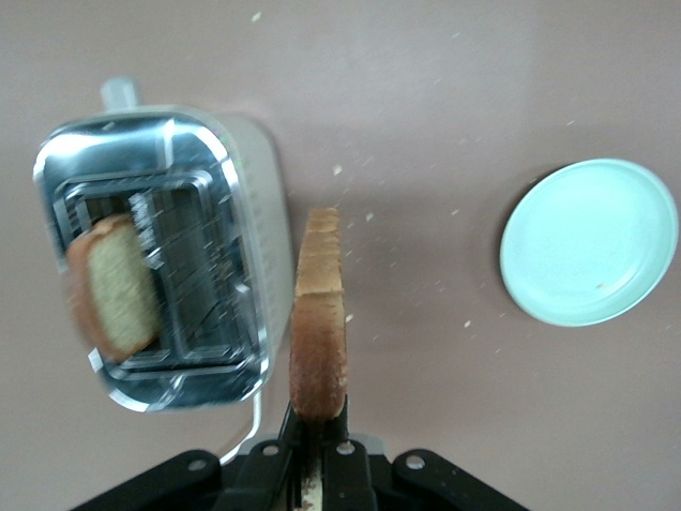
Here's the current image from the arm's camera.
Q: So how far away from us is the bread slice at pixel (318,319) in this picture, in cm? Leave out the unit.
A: 13.3
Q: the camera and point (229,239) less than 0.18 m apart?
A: No.
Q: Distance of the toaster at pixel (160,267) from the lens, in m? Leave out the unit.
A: 0.324
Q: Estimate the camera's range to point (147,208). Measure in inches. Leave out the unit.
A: 12.3
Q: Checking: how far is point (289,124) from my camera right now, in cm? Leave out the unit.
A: 46.4
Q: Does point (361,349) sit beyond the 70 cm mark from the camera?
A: No.
